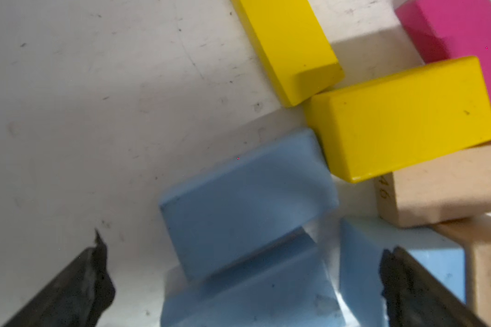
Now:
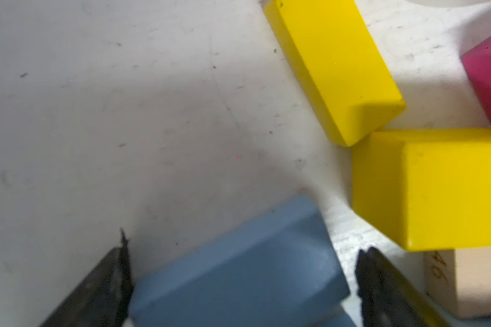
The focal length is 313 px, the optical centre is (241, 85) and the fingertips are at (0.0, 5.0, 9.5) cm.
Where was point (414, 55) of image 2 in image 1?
[353, 10]
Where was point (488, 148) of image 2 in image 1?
[403, 81]
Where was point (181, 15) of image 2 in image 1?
out of view
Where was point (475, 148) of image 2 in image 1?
[392, 84]
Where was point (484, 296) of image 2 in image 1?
[421, 208]
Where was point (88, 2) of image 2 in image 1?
out of view
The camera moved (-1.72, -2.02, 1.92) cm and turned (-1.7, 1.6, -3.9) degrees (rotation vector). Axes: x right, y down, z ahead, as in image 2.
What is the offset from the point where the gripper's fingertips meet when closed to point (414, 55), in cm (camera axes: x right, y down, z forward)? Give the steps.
Same point in image 1: (353, 10)
Lens distortion: small
Corrected for the turn = (353, 10) rotated by (1.7, -1.6, 3.9) degrees = (349, 8)
Shift in x = 349 - 414 = -65 px
Pixels from centre = 349 - 241 = 108 px
Depth = (focal length × move right - pixels from centre × move ahead) / shift = (313 × (-1.72) - 108 × 1.92) / (-65) = (-538.36 - 207.36) / (-65) = -745.72 / (-65) = 11.5 cm
Right of the camera = (x - centre x) × depth / focal length = (414 - 241) × 11.5 / 313 = 6.4 cm
Down from the camera = (y - centre y) × depth / focal length = (55 - 85) × 11.5 / 313 = -1.1 cm
Offset = (right, down, depth) - fingertips = (6.4, -1.1, 11.5) - (0.0, 5.0, 9.5) = (6.4, -6.1, 2.0) cm
Between the fingers? no
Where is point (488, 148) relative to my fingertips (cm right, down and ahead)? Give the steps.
Same point in image 1: (403, 81)
Lens distortion: small
Corrected for the turn = (403, 81) rotated by (1.7, -1.6, 3.9) degrees = (392, 82)
Shift in x = 392 - 488 = -96 px
Pixels from centre = 392 - 241 = 151 px
Depth = (focal length × move right - pixels from centre × move ahead) / shift = (313 × (-1.72) - 151 × 1.92) / (-96) = (-538.36 - 289.92) / (-96) = -828.28 / (-96) = 8.6 cm
Right of the camera = (x - centre x) × depth / focal length = (488 - 241) × 8.6 / 313 = 6.8 cm
Down from the camera = (y - centre y) × depth / focal length = (148 - 85) × 8.6 / 313 = 1.7 cm
Offset = (right, down, depth) - fingertips = (6.8, 1.7, 8.6) - (0.0, 5.0, 9.5) = (6.8, -3.3, -0.9) cm
Between the fingers? no
